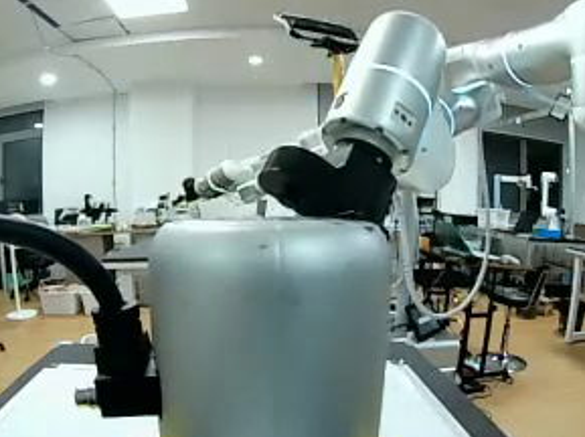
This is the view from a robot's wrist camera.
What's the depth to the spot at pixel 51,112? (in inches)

198.0

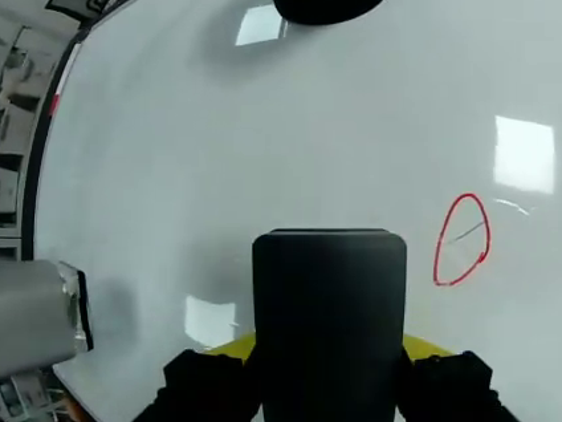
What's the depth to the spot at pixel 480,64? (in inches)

4.4

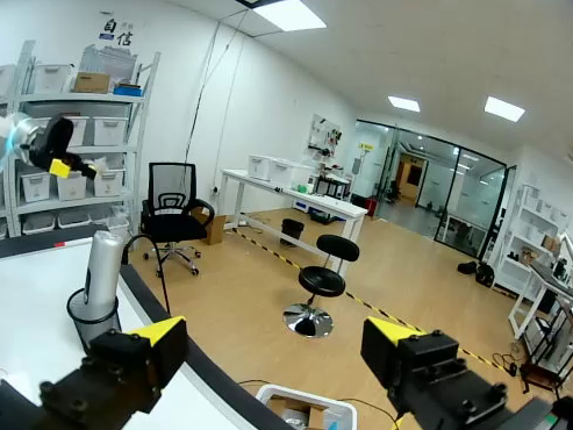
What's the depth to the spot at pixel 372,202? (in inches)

211.0

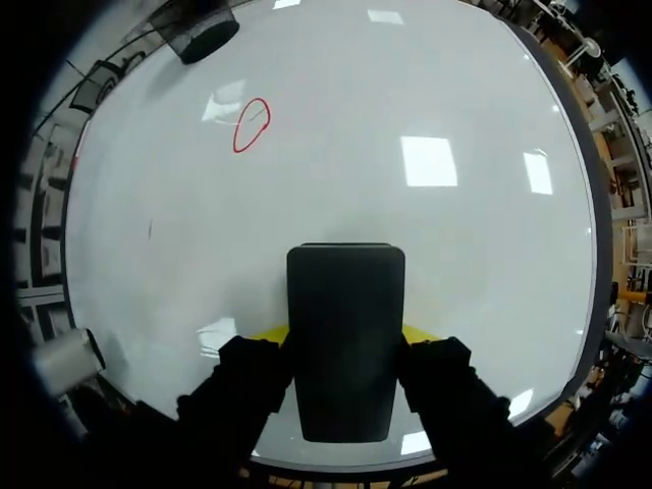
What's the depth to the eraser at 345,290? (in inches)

3.3

